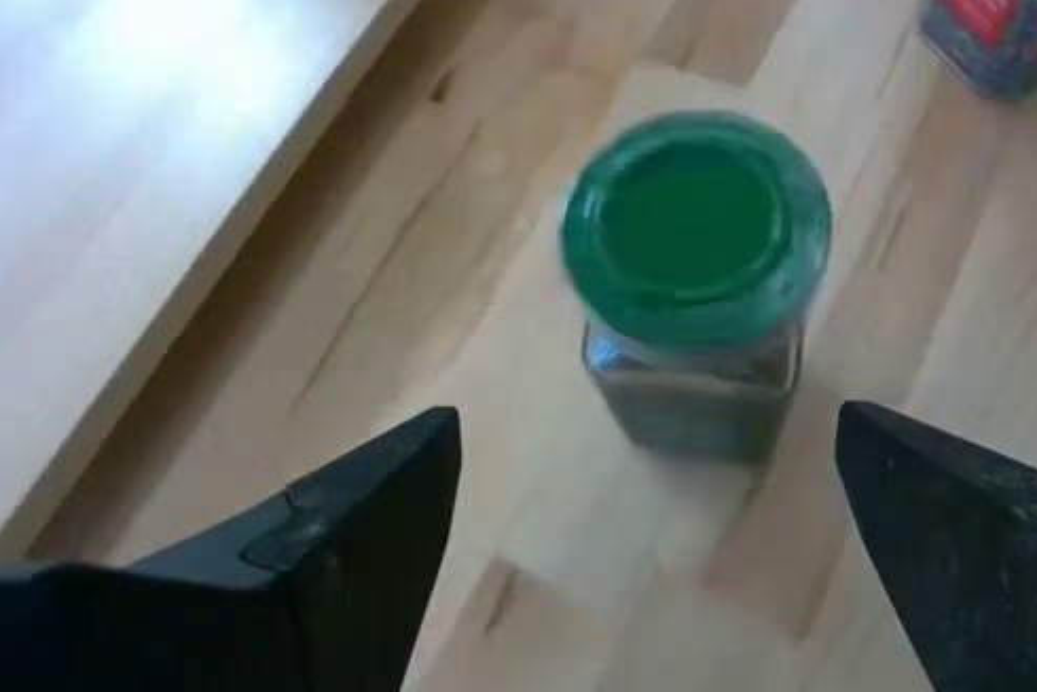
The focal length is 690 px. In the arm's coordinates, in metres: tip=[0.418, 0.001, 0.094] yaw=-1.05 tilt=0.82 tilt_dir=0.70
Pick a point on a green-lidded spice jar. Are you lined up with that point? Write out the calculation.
Green-lidded spice jar: at (699, 248)
Going straight down, the gripper lands at: (679, 529)
Error right in the image: about 0.011 m
Error up in the image: about 0.027 m
Image right, in the arm's axes = (cos(yaw), sin(yaw)) = (cos(-1.05), sin(-1.05)) = (0.498, -0.867)
Image up, in the arm's axes = (-sin(yaw), cos(yaw)) = (0.867, 0.498)
Move = error right * image right + error up * image up = 0.011 * (0.498, -0.867) + 0.027 * (0.867, 0.498) = (0.029, 0.004) m
Goal = tip + move = (0.418, 0.001) + (0.029, 0.004) = (0.447, 0.005) m
Distance to move = sqrt(0.029^2 + 0.004^2) = 0.029 m
Lined up (within 0.02 m)? 0.029 >= 0.02, so no
